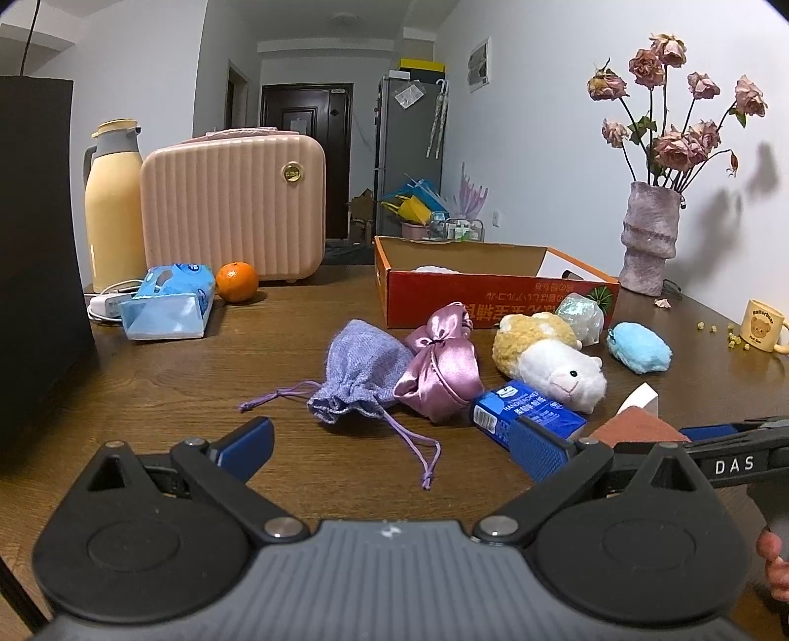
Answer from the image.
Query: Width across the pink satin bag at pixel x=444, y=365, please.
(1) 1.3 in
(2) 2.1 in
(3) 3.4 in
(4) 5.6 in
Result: (2) 2.1 in
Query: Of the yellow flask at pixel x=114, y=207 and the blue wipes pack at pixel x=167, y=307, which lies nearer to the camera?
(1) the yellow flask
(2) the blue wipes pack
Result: (2) the blue wipes pack
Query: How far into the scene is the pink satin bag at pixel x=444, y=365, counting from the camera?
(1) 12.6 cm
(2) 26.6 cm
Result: (2) 26.6 cm
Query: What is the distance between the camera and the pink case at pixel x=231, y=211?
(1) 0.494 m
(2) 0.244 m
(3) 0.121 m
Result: (1) 0.494 m
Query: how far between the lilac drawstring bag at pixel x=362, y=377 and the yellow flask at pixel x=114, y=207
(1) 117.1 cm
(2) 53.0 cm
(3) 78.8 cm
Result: (2) 53.0 cm
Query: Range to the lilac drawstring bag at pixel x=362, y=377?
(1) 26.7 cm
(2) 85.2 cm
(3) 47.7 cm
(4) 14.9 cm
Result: (1) 26.7 cm
